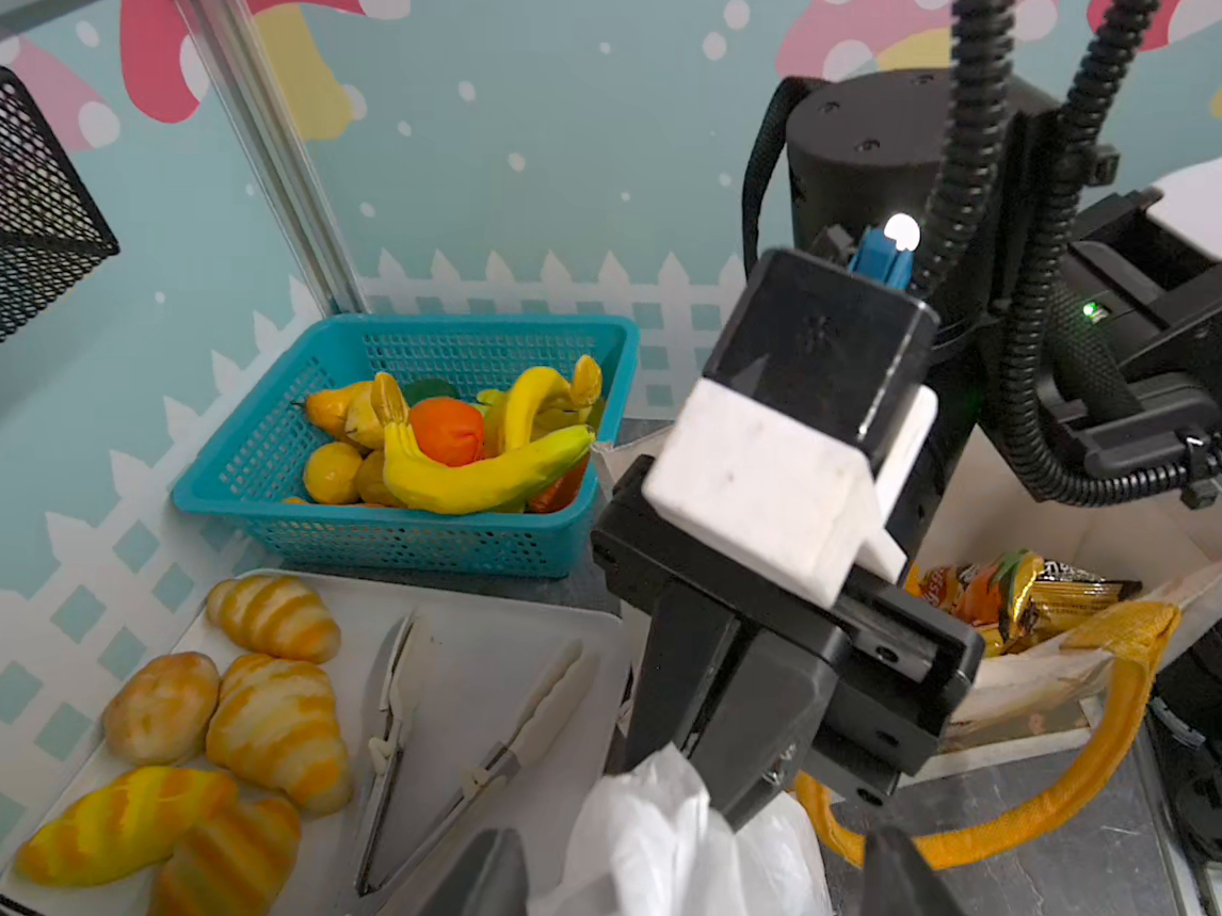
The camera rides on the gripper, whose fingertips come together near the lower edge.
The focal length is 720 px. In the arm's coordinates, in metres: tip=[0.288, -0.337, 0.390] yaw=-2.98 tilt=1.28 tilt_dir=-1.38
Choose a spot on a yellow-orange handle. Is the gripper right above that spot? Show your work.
Yellow-orange handle: pixel (1134, 630)
Going straight down, the gripper lands: below the image
Offset right in the image ≈ 0.175 m
Offset up in the image ≈ 0.142 m
Image right, in the arm's axes = (cos(yaw), sin(yaw)) = (cos(-2.98), sin(-2.98)) = (-0.987, -0.161)
Image up, in the arm's axes = (-sin(yaw), cos(yaw)) = (0.161, -0.987)
Move = offset right × image right + offset up × image up = 0.175 × (-0.987, -0.161) + 0.142 × (0.161, -0.987) = (-0.150, -0.168) m
New position = tip + move = (0.288, -0.337) + (-0.150, -0.168) = (0.138, -0.505) m
Length of the move = √((-0.150)² + (-0.168)²) = 0.225 m
Lined up (within 0.02 m)? 0.225 ≥ 0.02, so no
